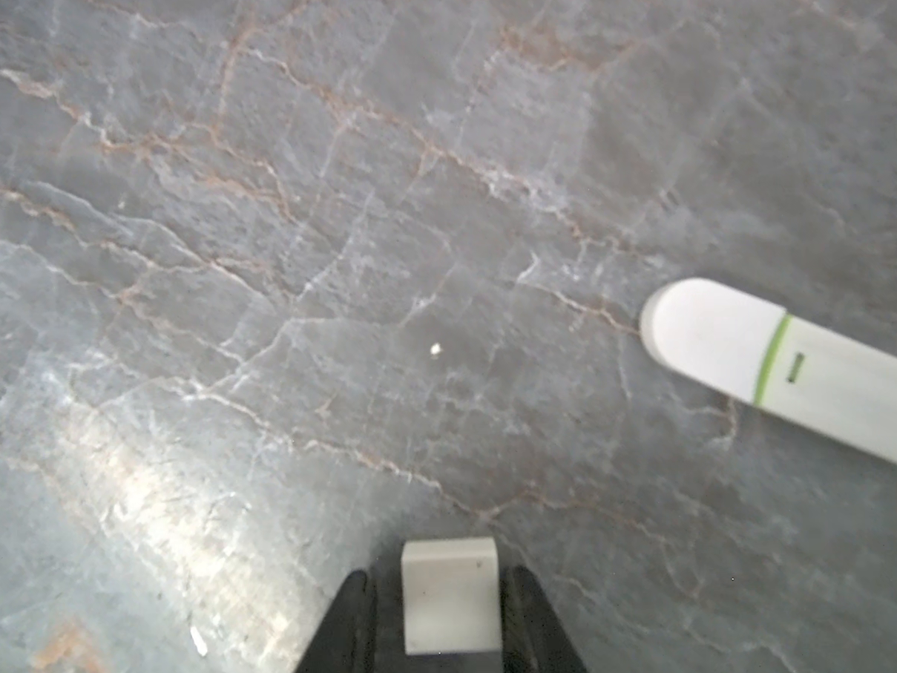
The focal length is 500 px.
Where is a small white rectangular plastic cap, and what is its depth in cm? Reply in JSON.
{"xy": [449, 568], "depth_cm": 9.4}
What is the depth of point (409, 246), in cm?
10.0
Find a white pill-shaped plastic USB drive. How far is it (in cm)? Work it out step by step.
Pixel: (717, 334)
Opposite edges: (791, 421), (828, 330)
Apparent size = √((828 − 791)² + (421 − 330)²) = 98 px
Real size ≈ 1.7 cm
Distance = focal length × real size ÷ apparent size = 500 × 1.7 ÷ 98 = 8.7 cm
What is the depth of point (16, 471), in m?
0.10
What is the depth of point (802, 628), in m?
0.10
